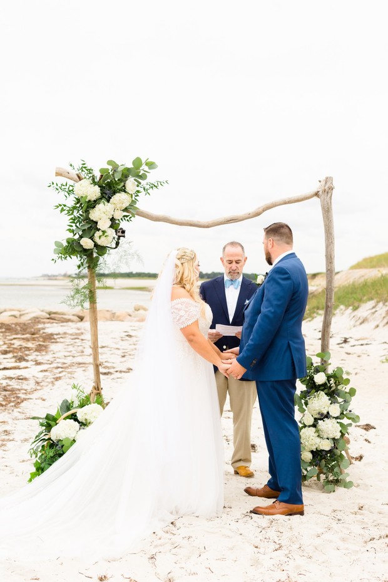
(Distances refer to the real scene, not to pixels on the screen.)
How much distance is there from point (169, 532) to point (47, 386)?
20.8ft

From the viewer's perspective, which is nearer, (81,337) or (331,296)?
(331,296)

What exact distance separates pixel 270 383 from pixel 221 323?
1474 millimetres

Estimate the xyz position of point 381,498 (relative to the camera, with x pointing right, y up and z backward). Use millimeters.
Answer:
(1721, -1908, -4586)

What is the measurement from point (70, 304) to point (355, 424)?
4.44 metres

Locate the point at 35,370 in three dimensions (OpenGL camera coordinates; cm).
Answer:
(-338, -170, -1068)

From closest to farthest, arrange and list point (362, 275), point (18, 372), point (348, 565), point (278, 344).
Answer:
1. point (348, 565)
2. point (278, 344)
3. point (18, 372)
4. point (362, 275)

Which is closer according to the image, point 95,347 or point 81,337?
point 95,347

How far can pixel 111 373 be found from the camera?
10477 mm

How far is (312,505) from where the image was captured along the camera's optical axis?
14.2ft

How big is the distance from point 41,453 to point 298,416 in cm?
420

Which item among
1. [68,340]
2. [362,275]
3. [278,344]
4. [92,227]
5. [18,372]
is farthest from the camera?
[362,275]

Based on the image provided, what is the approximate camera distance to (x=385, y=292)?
16.0 m

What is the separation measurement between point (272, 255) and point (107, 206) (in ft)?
5.37

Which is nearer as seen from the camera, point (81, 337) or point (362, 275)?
point (81, 337)

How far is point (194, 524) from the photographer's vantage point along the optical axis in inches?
147

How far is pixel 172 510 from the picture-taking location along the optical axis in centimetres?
383

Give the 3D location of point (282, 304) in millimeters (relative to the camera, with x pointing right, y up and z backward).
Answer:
(697, -103, -3930)

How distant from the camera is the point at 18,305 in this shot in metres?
33.2

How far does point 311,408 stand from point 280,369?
3.69ft

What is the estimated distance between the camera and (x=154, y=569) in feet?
10.3

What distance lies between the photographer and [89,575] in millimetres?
3057

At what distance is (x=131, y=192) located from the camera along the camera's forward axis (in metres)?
4.84
